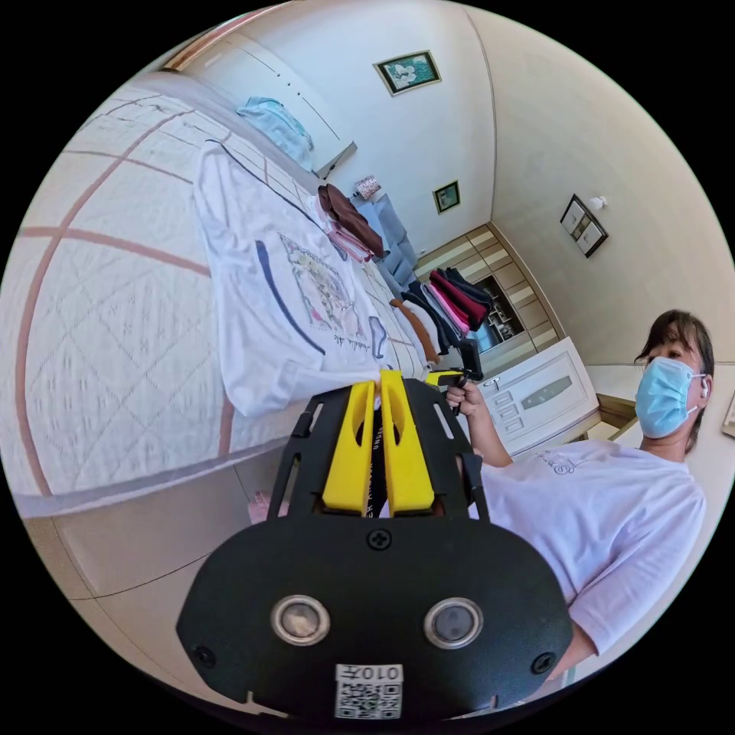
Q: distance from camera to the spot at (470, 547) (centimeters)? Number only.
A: 4.2
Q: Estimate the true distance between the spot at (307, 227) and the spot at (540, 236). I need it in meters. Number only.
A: 3.641
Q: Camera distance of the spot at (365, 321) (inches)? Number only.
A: 20.4
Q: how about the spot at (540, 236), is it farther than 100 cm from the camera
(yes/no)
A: Yes.
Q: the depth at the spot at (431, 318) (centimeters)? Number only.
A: 93.3
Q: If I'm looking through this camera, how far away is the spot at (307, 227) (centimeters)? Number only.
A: 50.0
